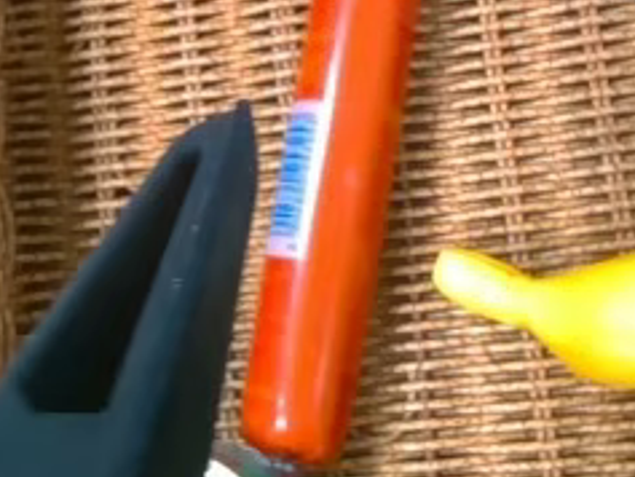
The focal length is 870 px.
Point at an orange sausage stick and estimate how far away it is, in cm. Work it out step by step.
Position in the image: (336, 151)
Opposite edges: (288, 129), (396, 148)
Span in pixels = sqrt((396 - 288)^2 + (148 - 129)^2) = 110 px
Physical span: about 2.9 cm
Distance = focal length * physical span / span in pixels = 870 * 2.9 / 110 = 22.9 cm
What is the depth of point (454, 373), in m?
0.236
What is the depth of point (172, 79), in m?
0.258
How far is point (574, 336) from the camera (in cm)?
20.6
